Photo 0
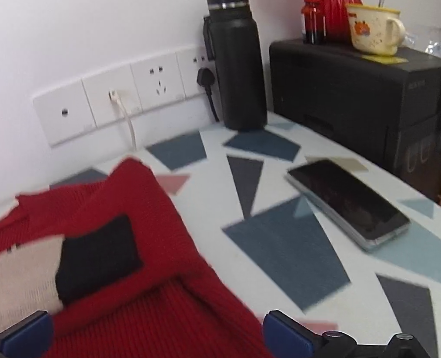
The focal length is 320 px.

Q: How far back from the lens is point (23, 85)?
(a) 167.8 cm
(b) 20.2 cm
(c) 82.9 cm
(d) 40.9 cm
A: d
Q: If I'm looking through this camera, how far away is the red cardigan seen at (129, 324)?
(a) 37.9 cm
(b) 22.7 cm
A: b
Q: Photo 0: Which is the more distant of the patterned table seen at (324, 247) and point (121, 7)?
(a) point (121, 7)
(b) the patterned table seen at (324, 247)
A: a
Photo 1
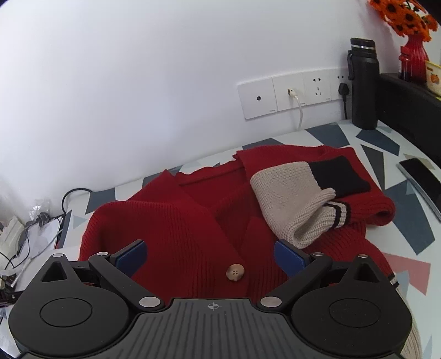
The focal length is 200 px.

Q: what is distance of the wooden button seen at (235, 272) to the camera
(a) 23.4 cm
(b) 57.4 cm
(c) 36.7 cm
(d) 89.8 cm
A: a
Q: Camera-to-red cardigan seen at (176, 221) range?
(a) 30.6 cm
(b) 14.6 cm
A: a
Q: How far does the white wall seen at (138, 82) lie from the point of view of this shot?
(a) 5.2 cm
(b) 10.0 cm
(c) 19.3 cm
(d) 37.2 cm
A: d
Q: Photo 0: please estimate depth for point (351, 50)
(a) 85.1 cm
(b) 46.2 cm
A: b
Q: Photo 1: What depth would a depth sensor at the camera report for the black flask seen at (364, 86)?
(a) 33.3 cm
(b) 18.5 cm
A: a
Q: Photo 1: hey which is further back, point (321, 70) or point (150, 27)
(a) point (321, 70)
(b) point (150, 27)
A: a
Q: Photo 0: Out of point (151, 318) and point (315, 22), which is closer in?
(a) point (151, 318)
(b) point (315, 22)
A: a
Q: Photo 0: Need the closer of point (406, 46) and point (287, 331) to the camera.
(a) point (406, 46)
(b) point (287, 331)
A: b
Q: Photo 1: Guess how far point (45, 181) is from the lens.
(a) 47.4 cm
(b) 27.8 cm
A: a
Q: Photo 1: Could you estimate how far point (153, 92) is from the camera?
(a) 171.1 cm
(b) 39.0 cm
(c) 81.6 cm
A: b
